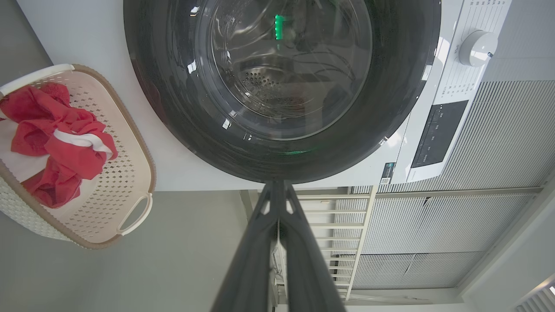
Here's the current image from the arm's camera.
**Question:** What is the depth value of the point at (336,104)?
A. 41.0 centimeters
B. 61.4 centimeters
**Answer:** A

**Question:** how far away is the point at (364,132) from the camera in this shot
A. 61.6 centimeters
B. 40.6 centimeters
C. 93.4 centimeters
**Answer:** B

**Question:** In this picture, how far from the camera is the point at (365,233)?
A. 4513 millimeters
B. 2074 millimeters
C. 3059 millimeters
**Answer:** B

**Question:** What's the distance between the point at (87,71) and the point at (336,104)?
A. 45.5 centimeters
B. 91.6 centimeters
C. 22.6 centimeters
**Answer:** A

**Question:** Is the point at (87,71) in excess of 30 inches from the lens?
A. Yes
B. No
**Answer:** B

